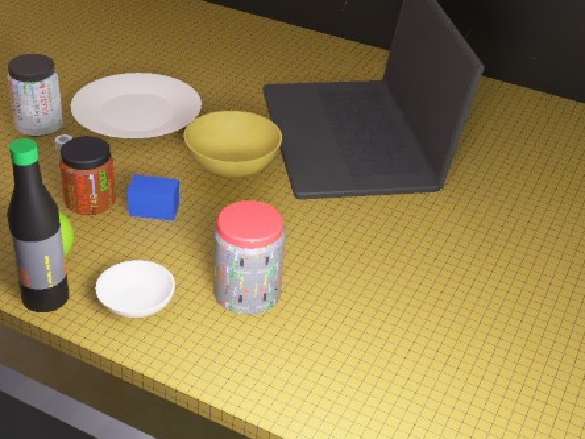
Q1. From the camera's viewpoint, is the surface at (439, 241) closer in than the plate at (136, 106)? (yes/no)
A1. yes

Q2. What's the camera's distance to the bowl at (135, 289)? Report lengths in m. No need to be exact. Use a full sentence.
A2. Measured from the camera, the bowl at (135, 289) is 1.1 metres away.

Q3. In this picture, how far from the camera is the surface at (348, 8)? Report lengths in m. No need to be exact. Use a full sentence.
A3. The picture puts the surface at (348, 8) at a depth of 1.7 metres.

Q4. What's the as-the-crow-flies distance from the laptop at (384, 115) to the bottle at (36, 234)? Report lengths in m. No need to be exact. Use a full sentence.
A4. From the laptop at (384, 115) to the bottle at (36, 234) it is 0.7 metres.

